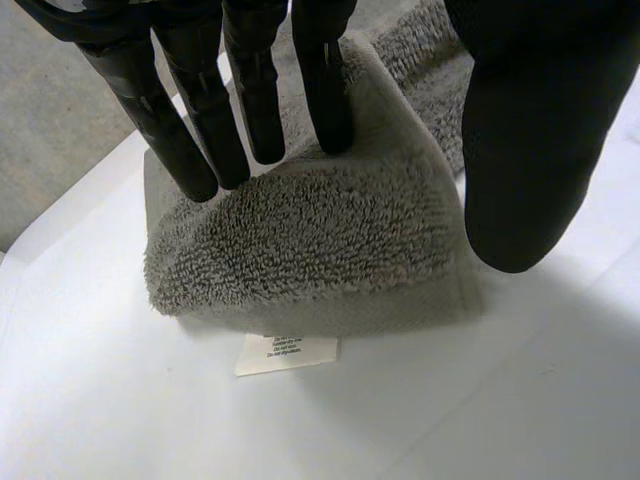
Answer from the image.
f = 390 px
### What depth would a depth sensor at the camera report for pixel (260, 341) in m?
about 0.162m

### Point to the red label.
I can't find the red label in this picture.

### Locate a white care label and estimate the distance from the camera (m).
(289, 353), 0.150m

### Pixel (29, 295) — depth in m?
about 0.343m

